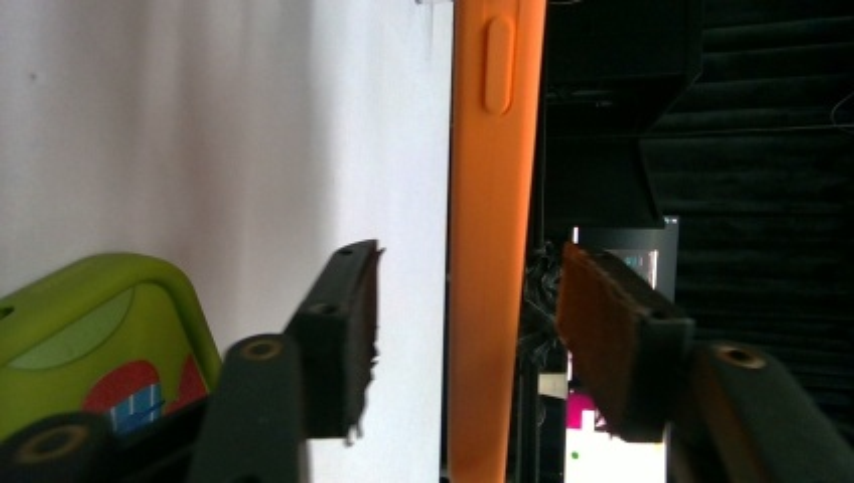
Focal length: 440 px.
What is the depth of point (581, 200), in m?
1.210
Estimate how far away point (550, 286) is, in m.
1.004
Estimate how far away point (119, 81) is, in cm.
10.9
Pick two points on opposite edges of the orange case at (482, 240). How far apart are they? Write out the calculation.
Real span ≈ 1.6 cm
Opposite edges: (450, 239), (525, 242)
Span in the image = sqrt((525 - 450)^2 + (242 - 239)^2) = 75 px
